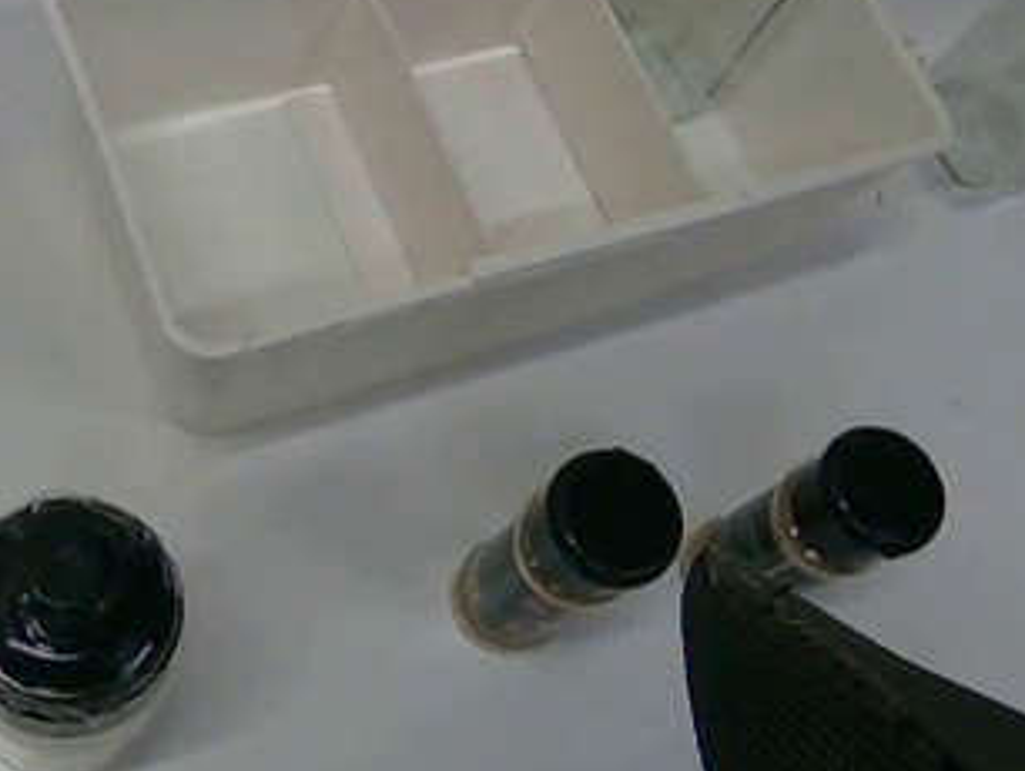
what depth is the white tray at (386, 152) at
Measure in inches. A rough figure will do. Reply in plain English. The estimated depth of the white tray at (386, 152) from the camera is 19 in.
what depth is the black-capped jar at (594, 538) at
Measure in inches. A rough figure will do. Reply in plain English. The estimated depth of the black-capped jar at (594, 538) from the camera is 14 in.
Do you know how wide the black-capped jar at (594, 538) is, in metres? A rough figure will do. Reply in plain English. Measured across, the black-capped jar at (594, 538) comes to 0.04 m.
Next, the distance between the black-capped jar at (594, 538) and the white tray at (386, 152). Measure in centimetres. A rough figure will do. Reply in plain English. The white tray at (386, 152) lies at a distance from the black-capped jar at (594, 538) of about 19 cm.
